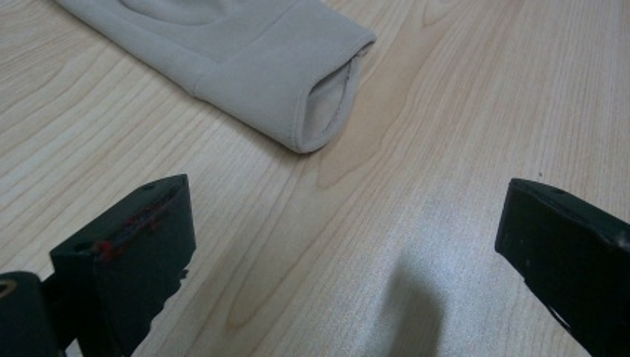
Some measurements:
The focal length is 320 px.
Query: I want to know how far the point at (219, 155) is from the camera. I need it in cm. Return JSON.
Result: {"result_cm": 13.1}
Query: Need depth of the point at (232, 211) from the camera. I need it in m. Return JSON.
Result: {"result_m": 0.119}
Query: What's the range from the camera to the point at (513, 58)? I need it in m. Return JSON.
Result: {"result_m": 0.182}
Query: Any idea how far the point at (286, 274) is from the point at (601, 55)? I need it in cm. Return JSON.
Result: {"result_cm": 22.5}
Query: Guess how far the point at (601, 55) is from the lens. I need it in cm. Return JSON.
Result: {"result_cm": 19.1}
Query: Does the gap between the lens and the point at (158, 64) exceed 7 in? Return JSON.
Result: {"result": false}
